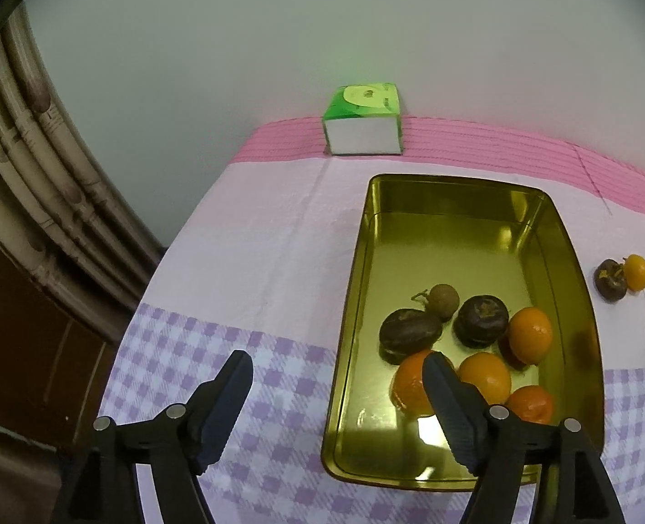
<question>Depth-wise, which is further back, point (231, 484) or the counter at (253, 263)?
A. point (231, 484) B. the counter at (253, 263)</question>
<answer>B</answer>
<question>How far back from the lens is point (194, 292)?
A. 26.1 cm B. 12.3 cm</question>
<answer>A</answer>
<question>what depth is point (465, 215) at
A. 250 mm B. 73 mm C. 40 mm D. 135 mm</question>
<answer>A</answer>
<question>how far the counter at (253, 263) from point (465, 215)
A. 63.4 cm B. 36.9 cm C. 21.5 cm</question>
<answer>C</answer>
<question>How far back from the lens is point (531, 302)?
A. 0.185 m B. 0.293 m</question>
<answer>A</answer>
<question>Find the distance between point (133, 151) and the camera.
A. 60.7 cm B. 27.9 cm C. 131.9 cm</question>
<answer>A</answer>
